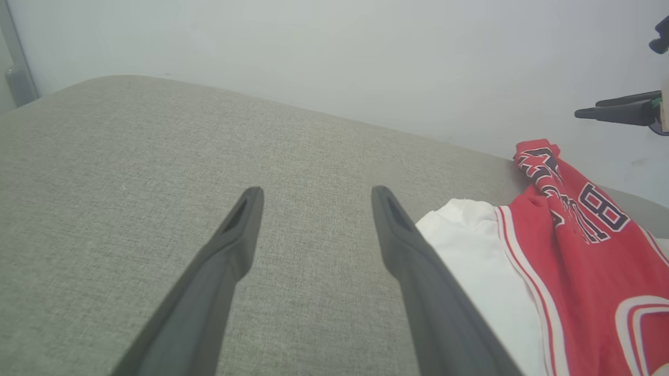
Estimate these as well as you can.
The distance of the surface at column 319, row 124 from the surface at column 267, row 352 is about 11 inches.
When the surface at column 611, row 318 and the surface at column 319, row 124 are compared by distance to the camera, the closer is the surface at column 611, row 318.
In this image, the depth of the surface at column 563, row 194 is roughly 13 inches.
From where the picture was taken, the surface at column 416, row 313 is about 3 inches away.
